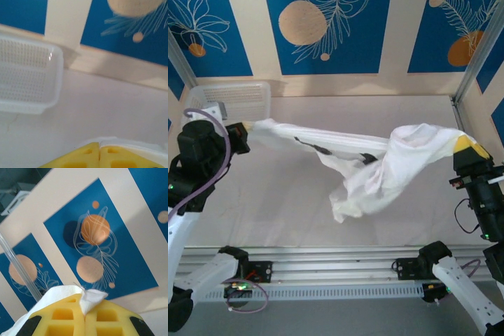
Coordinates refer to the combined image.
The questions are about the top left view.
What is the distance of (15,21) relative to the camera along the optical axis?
552 mm

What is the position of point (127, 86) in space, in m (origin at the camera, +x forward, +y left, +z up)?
(0.706, -0.185, -0.012)

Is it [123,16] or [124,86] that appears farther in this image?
[124,86]

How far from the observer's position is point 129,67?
66.9 cm

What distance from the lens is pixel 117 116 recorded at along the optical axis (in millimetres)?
585

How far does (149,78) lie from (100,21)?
1.108 ft

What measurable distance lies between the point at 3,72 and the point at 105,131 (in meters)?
0.395

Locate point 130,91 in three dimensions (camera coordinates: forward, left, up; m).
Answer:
(0.690, -0.198, -0.033)

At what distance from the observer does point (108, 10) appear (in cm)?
51.0

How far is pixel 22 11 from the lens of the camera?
1.736 feet

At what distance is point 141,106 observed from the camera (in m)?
0.649

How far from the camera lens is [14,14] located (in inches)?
21.15

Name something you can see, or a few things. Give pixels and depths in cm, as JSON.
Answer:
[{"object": "wall", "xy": [131, 68], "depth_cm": 67.2}, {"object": "basket", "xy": [8, 76], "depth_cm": 57.8}]

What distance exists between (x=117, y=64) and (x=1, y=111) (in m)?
0.435

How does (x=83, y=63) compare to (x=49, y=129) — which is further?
(x=83, y=63)

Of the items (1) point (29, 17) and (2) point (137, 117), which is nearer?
(1) point (29, 17)

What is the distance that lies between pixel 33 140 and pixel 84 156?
42.9 cm

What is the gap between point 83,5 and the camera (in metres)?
0.505
